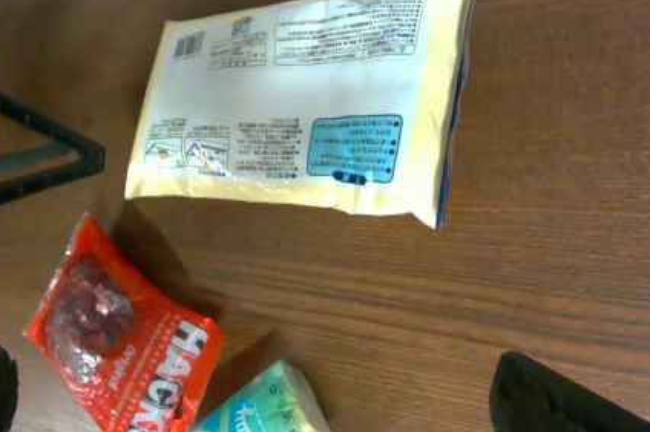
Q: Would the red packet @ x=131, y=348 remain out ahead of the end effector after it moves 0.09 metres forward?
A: yes
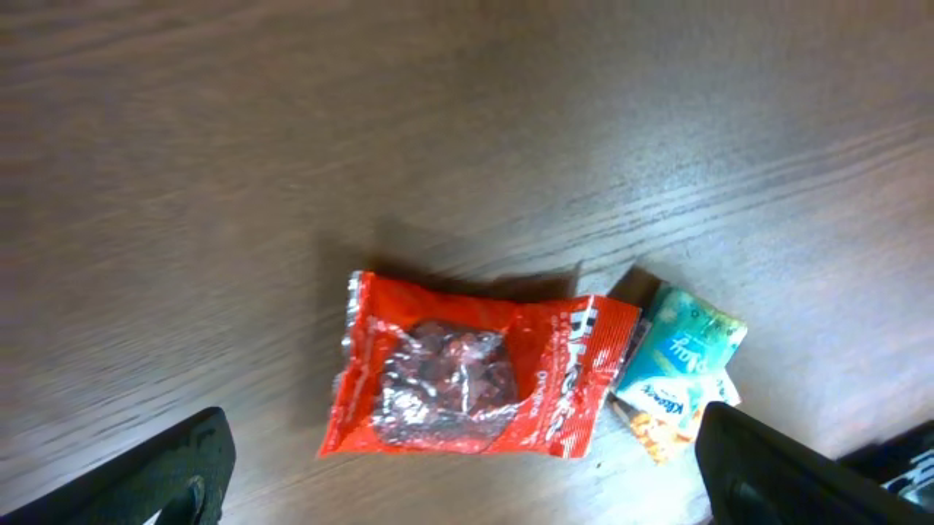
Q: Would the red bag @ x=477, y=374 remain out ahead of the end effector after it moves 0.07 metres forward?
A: yes
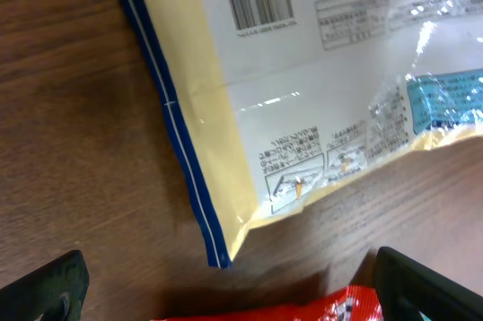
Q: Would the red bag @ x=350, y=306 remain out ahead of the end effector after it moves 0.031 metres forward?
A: yes
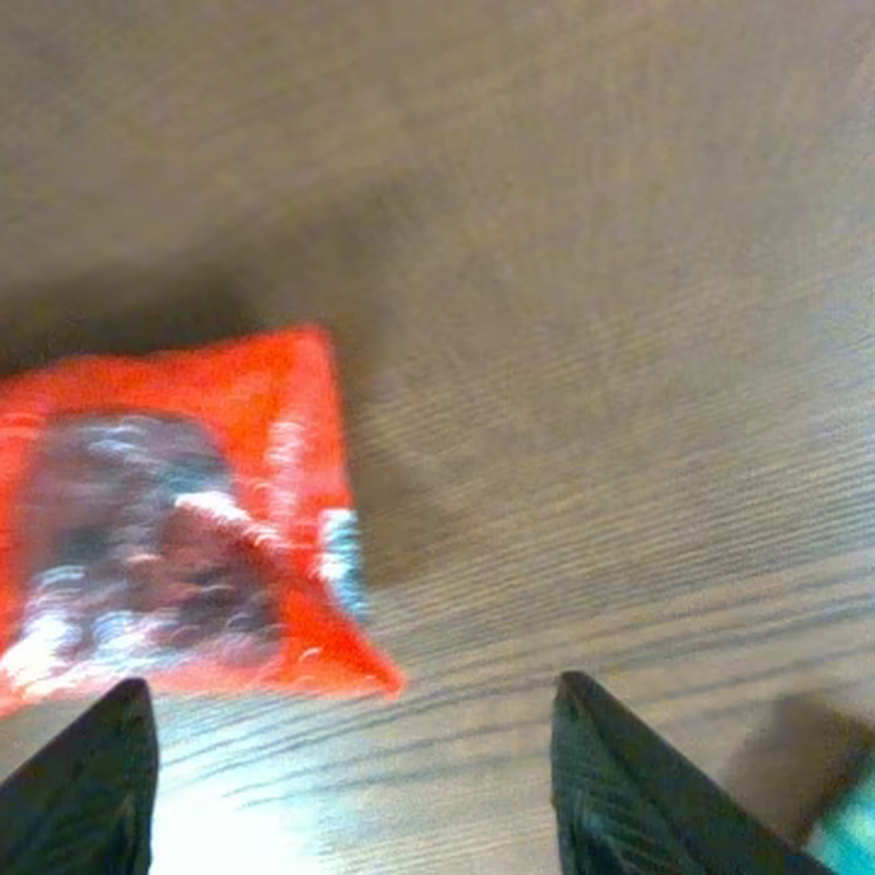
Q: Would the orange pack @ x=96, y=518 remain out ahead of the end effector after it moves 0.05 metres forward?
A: yes
